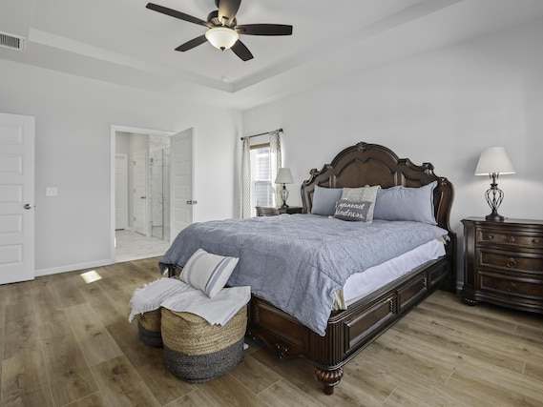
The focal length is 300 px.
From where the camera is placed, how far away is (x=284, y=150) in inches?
211

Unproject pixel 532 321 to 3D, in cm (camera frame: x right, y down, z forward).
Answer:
(227, 103, 253)

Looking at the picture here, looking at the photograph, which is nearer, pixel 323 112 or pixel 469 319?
pixel 469 319

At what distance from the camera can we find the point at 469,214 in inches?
128

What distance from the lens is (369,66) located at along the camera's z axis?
3994 millimetres

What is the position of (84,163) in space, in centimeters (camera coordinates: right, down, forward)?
(-271, -58, 445)

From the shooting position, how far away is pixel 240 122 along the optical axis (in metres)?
6.24

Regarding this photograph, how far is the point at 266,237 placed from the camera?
2198 millimetres

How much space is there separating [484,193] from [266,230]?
243cm

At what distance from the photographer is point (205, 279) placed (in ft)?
7.04

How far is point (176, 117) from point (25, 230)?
9.03 feet

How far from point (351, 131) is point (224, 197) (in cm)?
285

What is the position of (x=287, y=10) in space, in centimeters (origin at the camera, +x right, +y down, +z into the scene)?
(17, -195, 302)

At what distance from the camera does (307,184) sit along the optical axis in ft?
15.9

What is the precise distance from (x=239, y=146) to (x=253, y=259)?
4397mm

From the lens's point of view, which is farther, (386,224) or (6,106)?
(6,106)

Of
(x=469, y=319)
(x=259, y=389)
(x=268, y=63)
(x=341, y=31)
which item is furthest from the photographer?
(x=268, y=63)

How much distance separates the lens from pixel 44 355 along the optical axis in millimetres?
2140

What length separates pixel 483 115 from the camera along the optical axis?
314cm

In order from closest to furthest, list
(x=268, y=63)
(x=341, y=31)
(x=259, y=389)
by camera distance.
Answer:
(x=259, y=389), (x=341, y=31), (x=268, y=63)

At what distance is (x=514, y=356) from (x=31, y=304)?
13.8 ft

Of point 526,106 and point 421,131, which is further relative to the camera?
point 421,131

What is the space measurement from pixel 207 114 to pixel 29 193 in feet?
10.0
